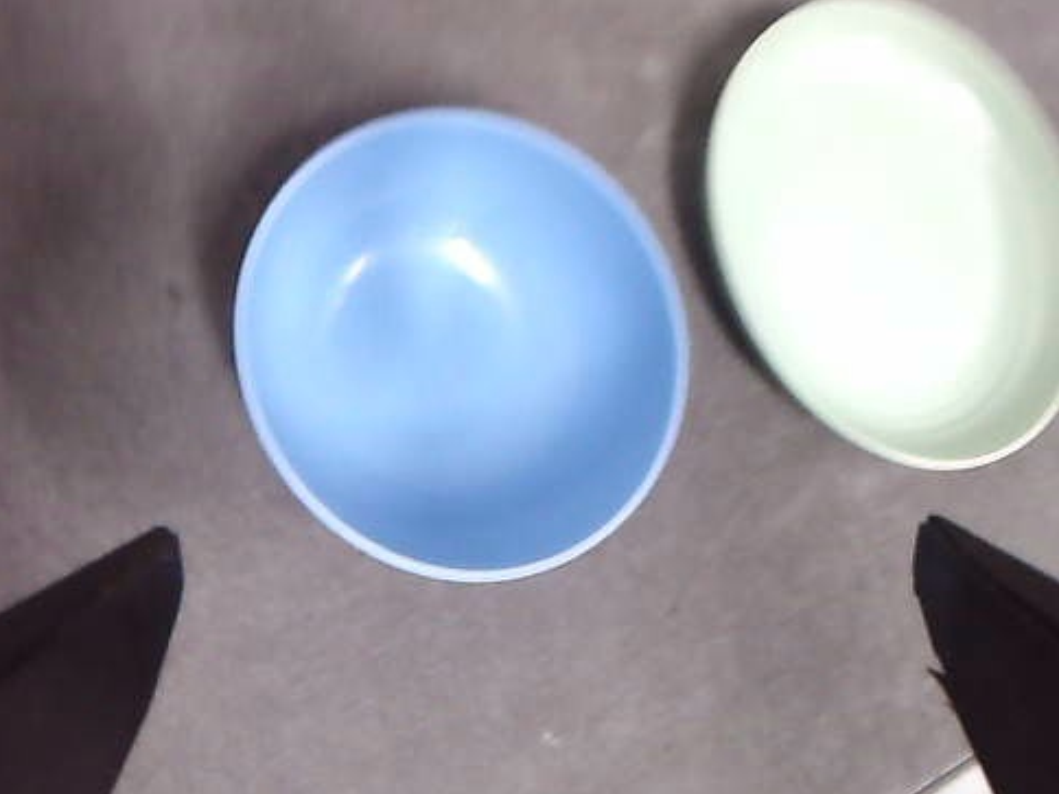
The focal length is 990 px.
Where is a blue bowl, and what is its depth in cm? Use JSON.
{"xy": [458, 344], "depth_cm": 33.2}
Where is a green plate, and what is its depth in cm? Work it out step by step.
Pixel: (904, 228)
Opposite edges: (759, 36), (1040, 429)
Apparent size = √((1040 - 759)² + (429 - 36)²) = 483 px
Real size ≈ 20.0 cm
Depth = focal length × real size / apparent size = 990 × 20.0 / 483 = 41.0 cm
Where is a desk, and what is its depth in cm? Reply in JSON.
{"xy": [97, 49], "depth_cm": 30.9}
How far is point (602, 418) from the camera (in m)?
0.323
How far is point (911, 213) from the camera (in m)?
0.436
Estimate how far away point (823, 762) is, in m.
0.364
